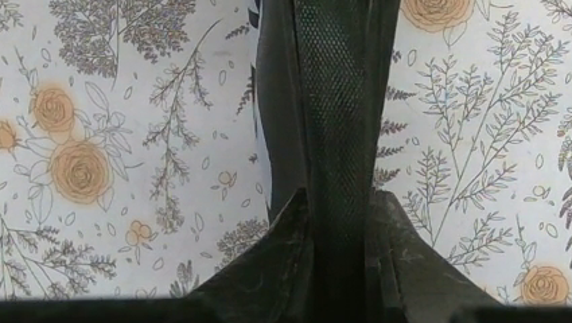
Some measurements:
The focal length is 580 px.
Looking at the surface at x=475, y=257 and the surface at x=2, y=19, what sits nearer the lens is the surface at x=475, y=257.
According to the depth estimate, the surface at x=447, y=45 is thirty centimetres from the camera.
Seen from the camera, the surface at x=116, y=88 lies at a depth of thirty-six centimetres.
